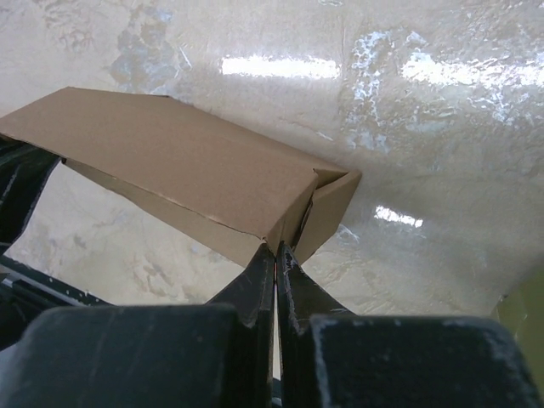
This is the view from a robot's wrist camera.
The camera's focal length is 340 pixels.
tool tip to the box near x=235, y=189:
3.6 cm
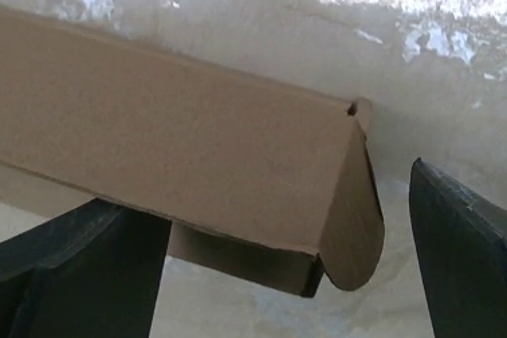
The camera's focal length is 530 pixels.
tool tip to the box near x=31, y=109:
6.9 cm
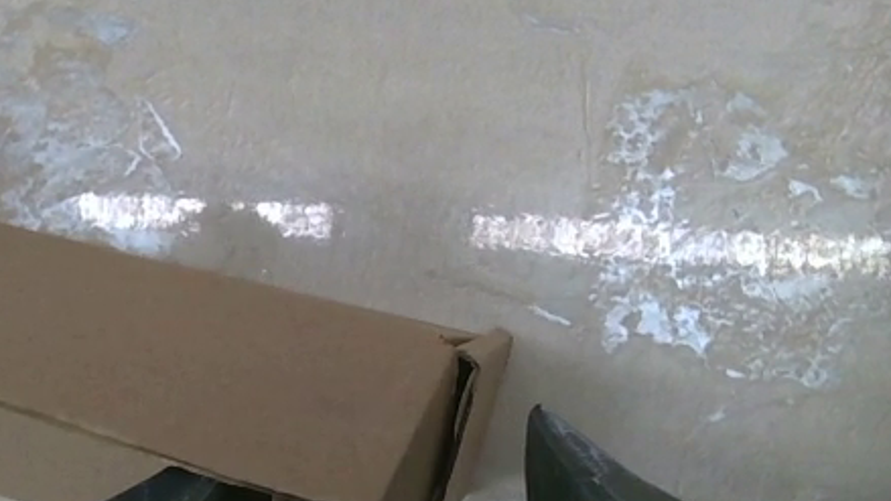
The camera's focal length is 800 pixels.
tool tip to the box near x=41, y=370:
6.3 cm
